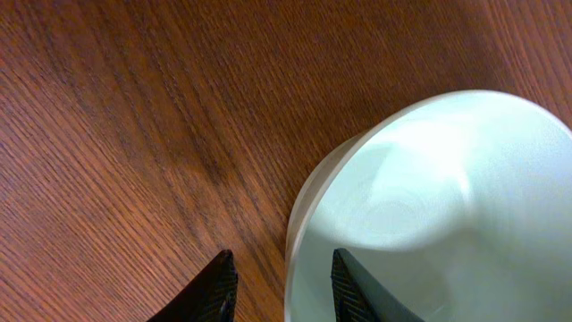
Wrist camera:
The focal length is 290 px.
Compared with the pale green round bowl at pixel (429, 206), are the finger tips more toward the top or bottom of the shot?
bottom

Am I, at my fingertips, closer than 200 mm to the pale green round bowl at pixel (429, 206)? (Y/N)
Y

